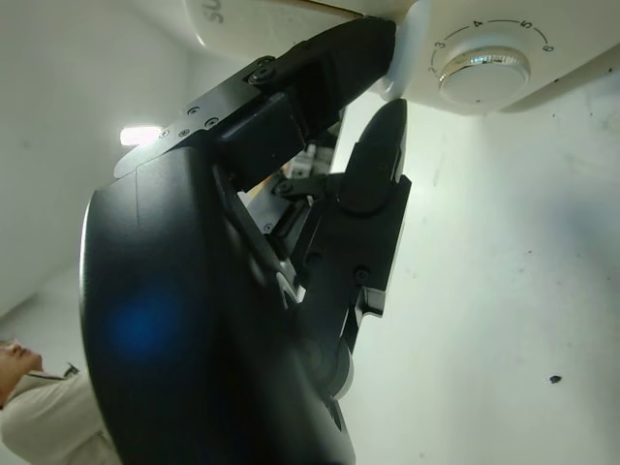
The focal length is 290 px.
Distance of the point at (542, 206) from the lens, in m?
0.112 metres, roughly.
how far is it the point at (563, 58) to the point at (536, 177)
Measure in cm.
Close to 4.3 centimetres.
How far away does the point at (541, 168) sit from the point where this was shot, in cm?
The camera is 11.5 centimetres from the point at (541, 168).
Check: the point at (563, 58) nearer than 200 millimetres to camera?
Yes
